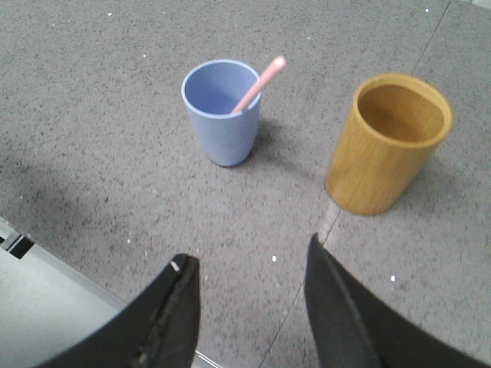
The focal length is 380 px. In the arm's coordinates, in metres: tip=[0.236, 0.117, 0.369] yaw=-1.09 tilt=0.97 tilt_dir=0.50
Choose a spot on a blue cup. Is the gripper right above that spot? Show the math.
Blue cup: at (215, 86)
Spot straight below the gripper: below the picture
Gap right in the picture ≈ -0.037 m
Gap up in the picture ≈ 0.272 m
Picture right, in the arm's axes = (cos(yaw), sin(yaw)) = (cos(-1.09), sin(-1.09)) = (0.462, -0.887)
Picture up, in the arm's axes = (-sin(yaw), cos(yaw)) = (0.887, 0.462)
Move = gap right · picture right + gap up · picture up = -0.037 · (0.462, -0.887) + 0.272 · (0.887, 0.462) = (0.224, 0.158) m
Goal = tip + move = (0.236, 0.117) + (0.224, 0.158) = (0.460, 0.275) m
Distance to move = √(0.224² + 0.158²) = 0.274 m
Lined up (within 0.02 m)? 0.274 ≥ 0.02, so no
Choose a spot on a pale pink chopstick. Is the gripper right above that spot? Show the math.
Pale pink chopstick: at (278, 64)
Spot straight below the gripper: below the picture
Gap right in the picture ≈ 0.021 m
Gap up in the picture ≈ 0.183 m
Picture right, in the arm's axes = (cos(yaw), sin(yaw)) = (cos(-1.09), sin(-1.09)) = (0.462, -0.887)
Picture up, in the arm's axes = (-sin(yaw), cos(yaw)) = (0.887, 0.462)
Move = gap right · picture right + gap up · picture up = 0.021 · (0.462, -0.887) + 0.183 · (0.887, 0.462) = (0.172, 0.066) m
Goal = tip + move = (0.236, 0.117) + (0.172, 0.066) = (0.408, 0.183) m
Distance to move = √(0.172² + 0.066²) = 0.184 m
Lined up (within 0.02 m)? 0.184 ≥ 0.02, so no
